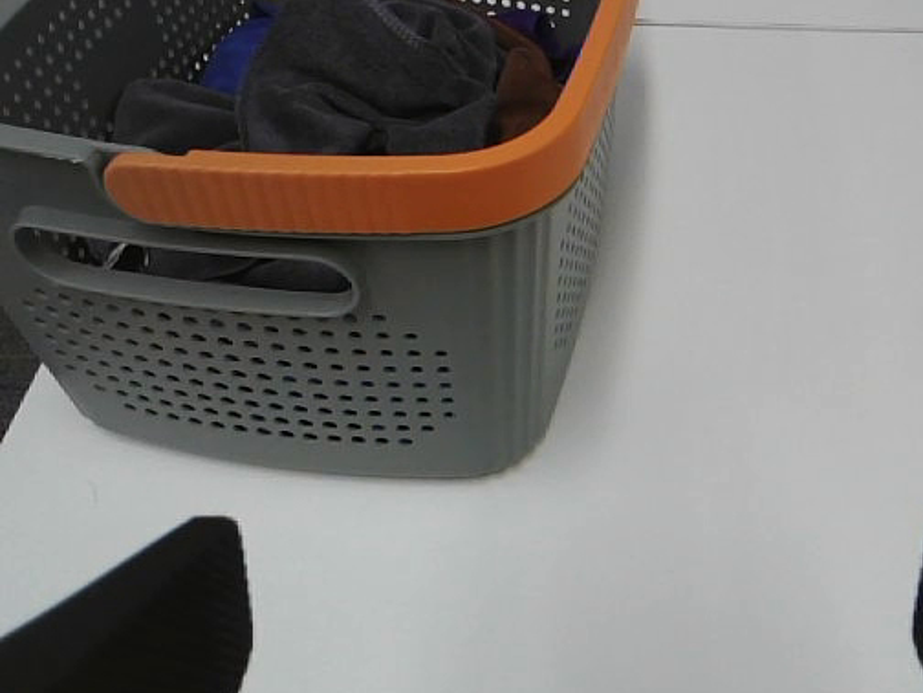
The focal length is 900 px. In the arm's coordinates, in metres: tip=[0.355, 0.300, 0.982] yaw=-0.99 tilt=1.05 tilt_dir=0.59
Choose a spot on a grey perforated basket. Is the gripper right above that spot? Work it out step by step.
Grey perforated basket: at (350, 371)
Spot straight below the gripper: below the image
Offset right in the image ≈ -0.087 m
Offset up in the image ≈ 0.161 m
Image right, in the arm's axes = (cos(yaw), sin(yaw)) = (cos(-0.99), sin(-0.99)) = (0.549, -0.836)
Image up, in the arm's axes = (-sin(yaw), cos(yaw)) = (0.836, 0.549)
Move = offset right × image right + offset up × image up = -0.087 × (0.549, -0.836) + 0.161 × (0.836, 0.549) = (0.087, 0.161) m
Target = tip + move = (0.355, 0.300) + (0.087, 0.161) = (0.442, 0.461) m
Length of the move = √(0.087² + 0.161²) = 0.183 m
Lined up (within 0.02 m)? 0.183 ≥ 0.02, so no
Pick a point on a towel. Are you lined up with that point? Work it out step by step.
Towel: at (376, 68)
Spot straight below the gripper: below the image
Offset right in the image ≈ -0.098 m
Offset up in the image ≈ 0.329 m
Image right, in the arm's axes = (cos(yaw), sin(yaw)) = (cos(-0.99), sin(-0.99)) = (0.549, -0.836)
Image up, in the arm's axes = (-sin(yaw), cos(yaw)) = (0.836, 0.549)
Move = offset right × image right + offset up × image up = -0.098 × (0.549, -0.836) + 0.329 × (0.836, 0.549) = (0.221, 0.263) m
Target = tip + move = (0.355, 0.300) + (0.221, 0.263) = (0.576, 0.563) m
Length of the move = √(0.221² + 0.263²) = 0.344 m
Lined up (within 0.02 m)? 0.344 ≥ 0.02, so no
